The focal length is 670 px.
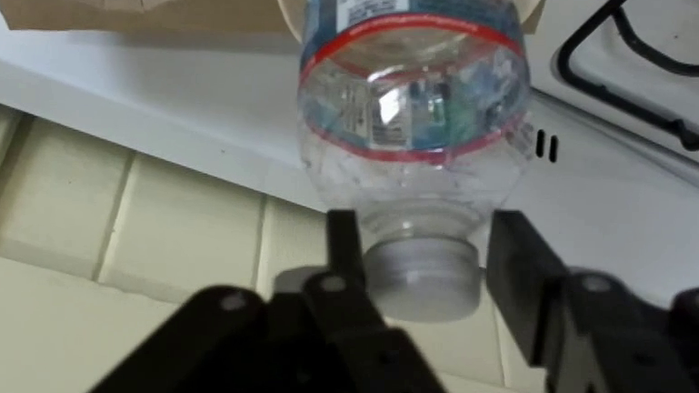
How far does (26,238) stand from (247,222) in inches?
4.78

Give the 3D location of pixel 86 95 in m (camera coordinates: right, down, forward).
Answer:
(-0.130, -0.050, 0.321)

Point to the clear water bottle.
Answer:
[414, 83]

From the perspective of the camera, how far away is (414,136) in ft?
0.518

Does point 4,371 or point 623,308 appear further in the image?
point 4,371

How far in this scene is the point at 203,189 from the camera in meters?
0.389

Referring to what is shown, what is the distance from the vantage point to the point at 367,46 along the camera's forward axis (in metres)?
0.162

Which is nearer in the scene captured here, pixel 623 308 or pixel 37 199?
pixel 623 308

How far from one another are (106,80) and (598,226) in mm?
324

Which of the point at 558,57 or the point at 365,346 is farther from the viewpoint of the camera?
the point at 558,57

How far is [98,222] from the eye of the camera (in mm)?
346

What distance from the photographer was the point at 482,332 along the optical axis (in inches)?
16.85

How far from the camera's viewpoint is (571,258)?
437 millimetres

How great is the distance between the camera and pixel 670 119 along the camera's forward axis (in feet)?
1.569

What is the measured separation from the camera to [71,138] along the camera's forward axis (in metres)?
0.366

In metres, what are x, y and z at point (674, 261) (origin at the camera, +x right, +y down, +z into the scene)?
(0.223, 0.045, 0.479)

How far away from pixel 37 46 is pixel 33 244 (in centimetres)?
9.7

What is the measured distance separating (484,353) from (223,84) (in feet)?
0.746
